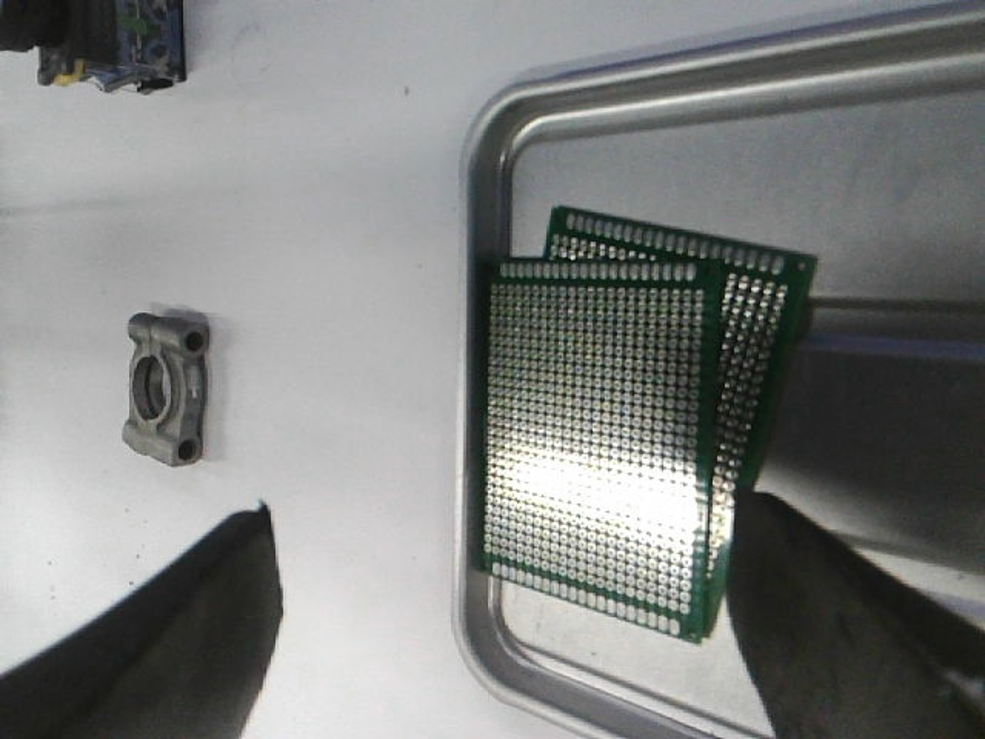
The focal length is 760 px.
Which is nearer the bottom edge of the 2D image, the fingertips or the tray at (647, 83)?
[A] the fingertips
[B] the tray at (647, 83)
[A]
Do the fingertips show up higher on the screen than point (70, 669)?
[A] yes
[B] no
[A]
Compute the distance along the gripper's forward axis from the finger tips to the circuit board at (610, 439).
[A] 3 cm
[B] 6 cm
[B]
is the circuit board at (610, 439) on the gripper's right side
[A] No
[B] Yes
[B]
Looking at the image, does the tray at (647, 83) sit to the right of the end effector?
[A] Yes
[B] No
[A]
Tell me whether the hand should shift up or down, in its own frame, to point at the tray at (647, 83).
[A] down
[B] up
[B]
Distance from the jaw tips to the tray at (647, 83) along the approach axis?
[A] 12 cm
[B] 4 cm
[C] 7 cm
[C]
